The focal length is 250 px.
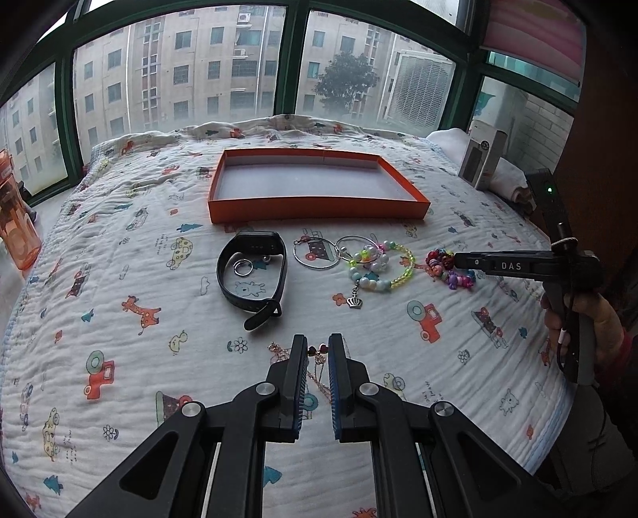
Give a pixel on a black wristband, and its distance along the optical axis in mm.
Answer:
(251,275), 220 mm

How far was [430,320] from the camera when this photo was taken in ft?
0.682

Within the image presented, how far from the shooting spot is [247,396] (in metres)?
0.068

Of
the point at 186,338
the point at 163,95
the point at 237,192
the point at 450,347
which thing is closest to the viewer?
the point at 186,338

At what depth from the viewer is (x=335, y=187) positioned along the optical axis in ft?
1.197

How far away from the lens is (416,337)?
0.635 feet

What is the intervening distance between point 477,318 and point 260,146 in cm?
49.9

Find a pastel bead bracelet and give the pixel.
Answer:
[379, 271]

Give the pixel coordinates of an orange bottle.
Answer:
(16, 223)

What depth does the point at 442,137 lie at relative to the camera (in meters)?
0.642

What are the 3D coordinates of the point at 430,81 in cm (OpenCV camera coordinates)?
(38.1, -67.3, 57.2)

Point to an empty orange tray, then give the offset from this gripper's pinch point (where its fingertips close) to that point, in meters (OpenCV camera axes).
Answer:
(319,209), offset (0.000, -0.116, 0.159)

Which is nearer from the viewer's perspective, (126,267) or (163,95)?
(126,267)

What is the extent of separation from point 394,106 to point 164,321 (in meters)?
0.833

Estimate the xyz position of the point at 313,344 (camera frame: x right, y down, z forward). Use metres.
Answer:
(-0.005, 0.051, 0.180)

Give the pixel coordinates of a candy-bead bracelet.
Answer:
(451, 271)

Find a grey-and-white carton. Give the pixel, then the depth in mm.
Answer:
(481, 159), 460 mm

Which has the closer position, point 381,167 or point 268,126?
point 381,167

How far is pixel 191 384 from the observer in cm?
14.2

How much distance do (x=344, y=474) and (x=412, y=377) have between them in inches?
3.48

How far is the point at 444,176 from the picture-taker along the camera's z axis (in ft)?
1.693

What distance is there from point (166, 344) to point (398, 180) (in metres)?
0.411

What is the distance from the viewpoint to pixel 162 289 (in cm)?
19.3
